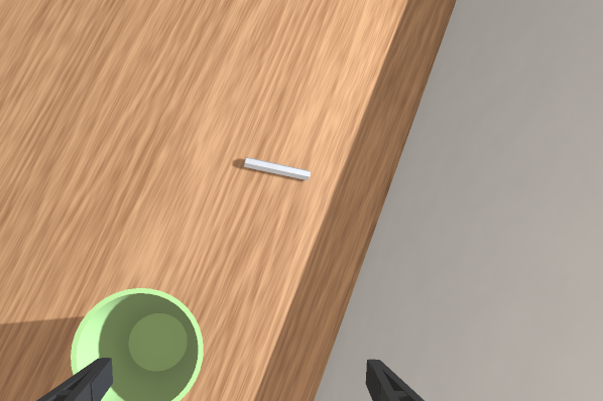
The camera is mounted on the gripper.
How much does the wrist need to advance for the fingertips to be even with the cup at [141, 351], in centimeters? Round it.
19 cm
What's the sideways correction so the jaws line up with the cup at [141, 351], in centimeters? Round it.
left 9 cm
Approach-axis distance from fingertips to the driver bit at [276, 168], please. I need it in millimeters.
247 mm
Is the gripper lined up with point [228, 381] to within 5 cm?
no
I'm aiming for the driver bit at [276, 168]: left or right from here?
right
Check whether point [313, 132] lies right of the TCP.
yes
